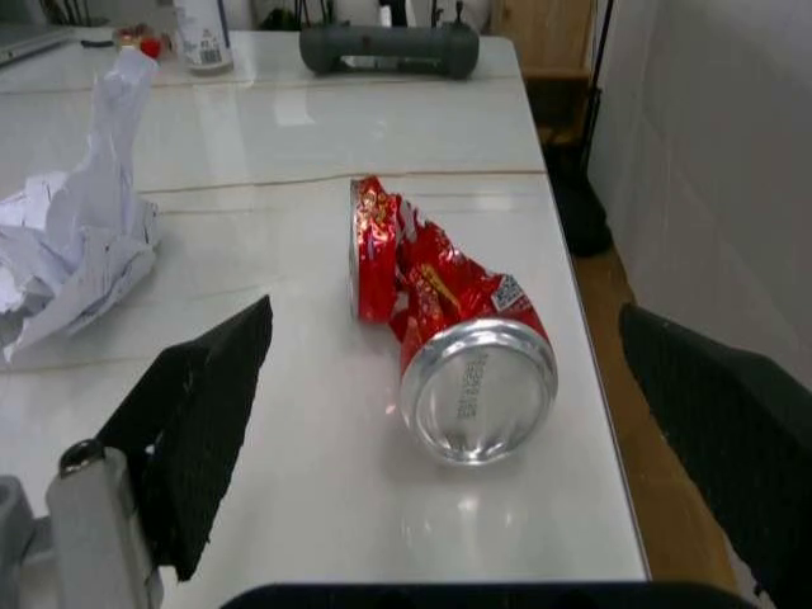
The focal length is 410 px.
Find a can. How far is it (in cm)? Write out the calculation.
Location: (204, 45)
Edge pixels: (179, 37), (227, 33)
Size in the image = sqrt((227 - 179)^2 + (37 - 33)^2) = 48 px
Actual size: about 5.6 cm
Depth = focal length * actual size / size in the image = 410 * 5.6 / 48 = 47.8 cm
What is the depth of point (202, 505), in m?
0.082
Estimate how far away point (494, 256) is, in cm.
25.8
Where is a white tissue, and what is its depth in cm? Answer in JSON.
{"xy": [78, 229], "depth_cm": 19.4}
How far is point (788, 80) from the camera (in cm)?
74.2
